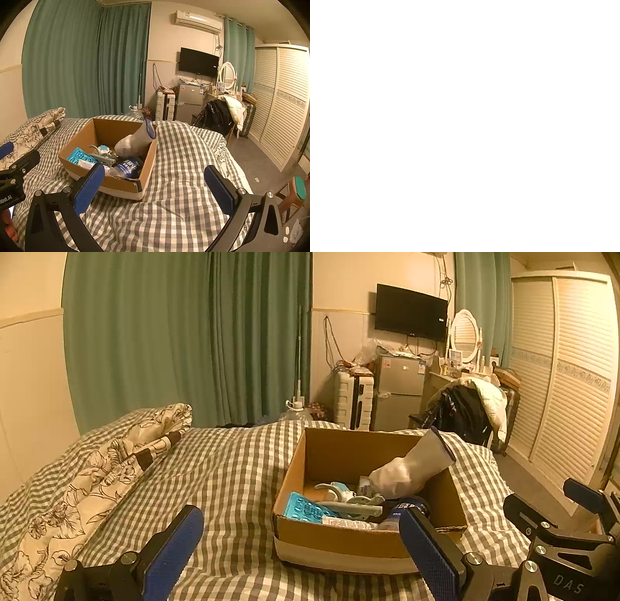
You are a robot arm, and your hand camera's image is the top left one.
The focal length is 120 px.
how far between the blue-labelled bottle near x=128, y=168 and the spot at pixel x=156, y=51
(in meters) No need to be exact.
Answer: approx. 2.1 metres
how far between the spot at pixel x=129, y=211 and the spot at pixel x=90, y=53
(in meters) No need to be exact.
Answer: approx. 2.1 metres
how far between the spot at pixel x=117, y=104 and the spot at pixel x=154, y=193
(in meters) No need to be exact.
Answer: approx. 2.1 metres
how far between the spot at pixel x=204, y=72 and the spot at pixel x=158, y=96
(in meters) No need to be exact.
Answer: approx. 1.0 metres
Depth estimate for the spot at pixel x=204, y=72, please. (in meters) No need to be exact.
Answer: approx. 1.8 metres
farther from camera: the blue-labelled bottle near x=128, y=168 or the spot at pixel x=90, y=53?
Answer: the spot at pixel x=90, y=53
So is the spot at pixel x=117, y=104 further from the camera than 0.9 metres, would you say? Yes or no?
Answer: yes
